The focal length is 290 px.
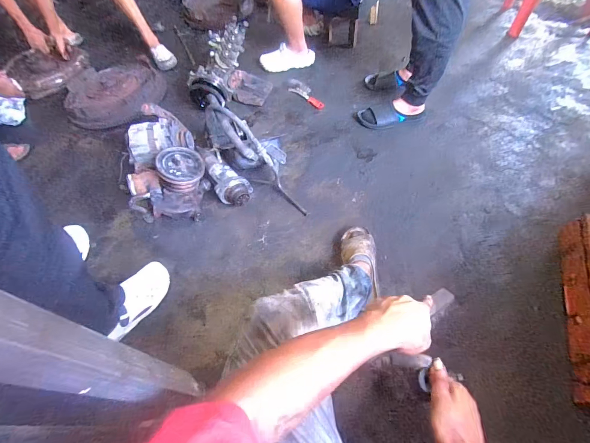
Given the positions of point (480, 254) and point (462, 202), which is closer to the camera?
point (480, 254)

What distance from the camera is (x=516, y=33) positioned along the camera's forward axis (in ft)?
5.384

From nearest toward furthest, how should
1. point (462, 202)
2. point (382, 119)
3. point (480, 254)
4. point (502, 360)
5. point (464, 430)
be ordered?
point (464, 430), point (502, 360), point (480, 254), point (462, 202), point (382, 119)

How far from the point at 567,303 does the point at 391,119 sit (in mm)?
892

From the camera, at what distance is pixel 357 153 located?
1.235 meters

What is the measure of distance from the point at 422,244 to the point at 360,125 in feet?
1.983

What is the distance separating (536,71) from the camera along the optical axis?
1.482 meters

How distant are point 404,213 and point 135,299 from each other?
3.031 feet

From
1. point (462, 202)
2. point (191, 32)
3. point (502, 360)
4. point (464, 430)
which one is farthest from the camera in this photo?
point (191, 32)

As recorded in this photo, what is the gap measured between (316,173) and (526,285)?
2.613 ft

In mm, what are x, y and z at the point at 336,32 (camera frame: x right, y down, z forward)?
(234, -1074, 1667)

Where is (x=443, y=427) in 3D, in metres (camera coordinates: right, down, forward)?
(0.200, 0.277, 0.394)

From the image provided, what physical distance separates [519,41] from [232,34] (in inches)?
62.87

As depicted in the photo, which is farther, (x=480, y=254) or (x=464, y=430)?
(x=480, y=254)

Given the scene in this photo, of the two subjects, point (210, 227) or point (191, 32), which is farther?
point (191, 32)

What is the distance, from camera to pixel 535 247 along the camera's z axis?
940mm

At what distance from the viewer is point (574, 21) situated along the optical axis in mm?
1707

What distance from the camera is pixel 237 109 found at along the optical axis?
1369 millimetres

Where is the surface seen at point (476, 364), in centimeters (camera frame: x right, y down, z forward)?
(54.5, 43.1, 88.1)

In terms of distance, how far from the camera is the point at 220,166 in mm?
1028

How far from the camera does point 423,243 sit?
102.3 centimetres

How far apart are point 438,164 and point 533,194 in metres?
0.337

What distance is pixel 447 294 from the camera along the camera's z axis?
0.528 meters
